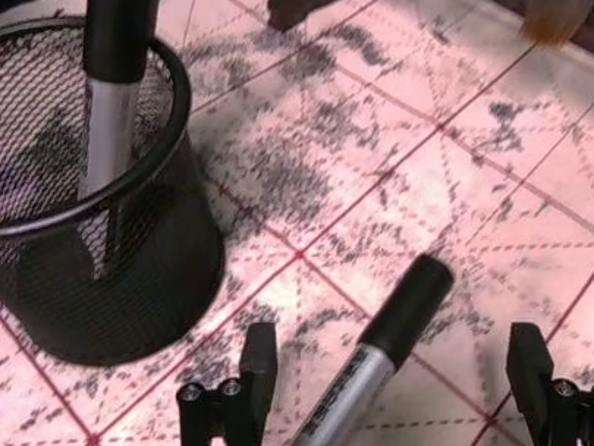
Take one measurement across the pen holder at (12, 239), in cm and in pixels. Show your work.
Actual span ~ 12.3 cm
Edges: (18, 25), (88, 362)
Span in pixels = sqrt((88 - 18)**2 + (362 - 25)**2) = 344 px
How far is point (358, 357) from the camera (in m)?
0.208
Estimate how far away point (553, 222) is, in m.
0.265
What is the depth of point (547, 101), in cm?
31.7
